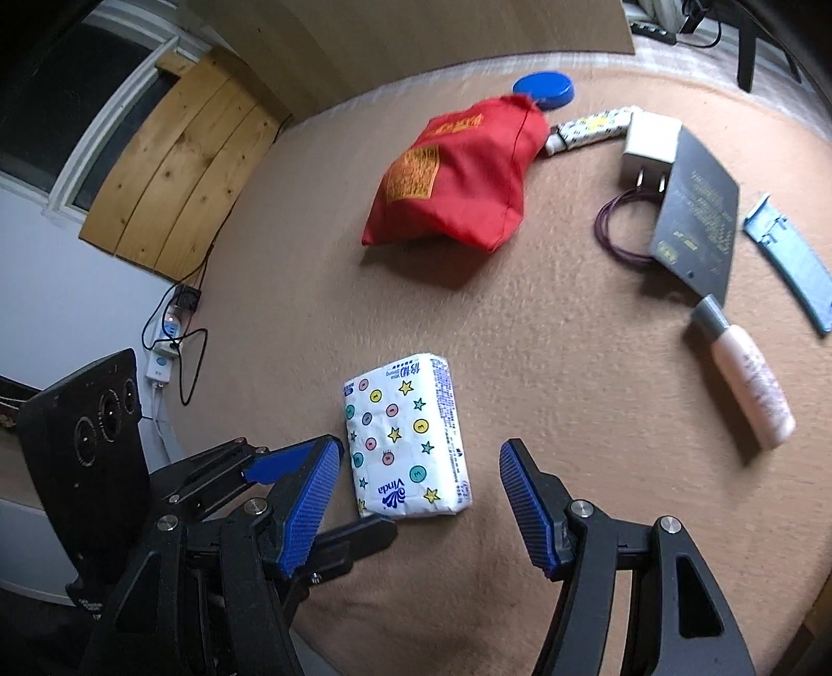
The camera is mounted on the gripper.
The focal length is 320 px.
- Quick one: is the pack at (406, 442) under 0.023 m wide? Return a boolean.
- false
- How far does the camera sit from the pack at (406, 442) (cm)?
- 13.7 cm
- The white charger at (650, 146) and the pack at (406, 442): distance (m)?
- 0.198 m
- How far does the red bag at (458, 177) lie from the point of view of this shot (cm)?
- 14.6 cm
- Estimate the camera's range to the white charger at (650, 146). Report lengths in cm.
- 10.6 cm
